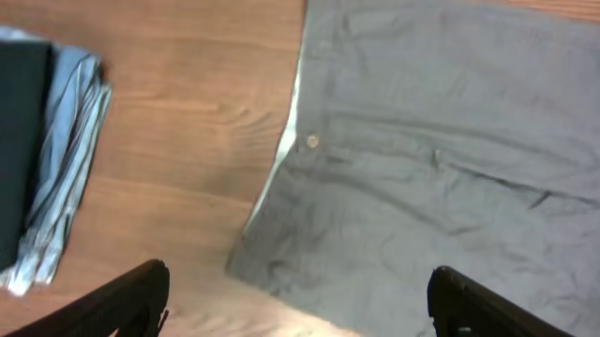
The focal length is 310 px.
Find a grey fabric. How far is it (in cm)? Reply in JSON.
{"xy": [80, 93], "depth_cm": 36.1}
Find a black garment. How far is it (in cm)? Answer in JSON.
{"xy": [23, 56], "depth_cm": 31.3}
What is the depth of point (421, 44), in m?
0.421
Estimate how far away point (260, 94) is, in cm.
41.6
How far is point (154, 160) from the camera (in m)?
0.411
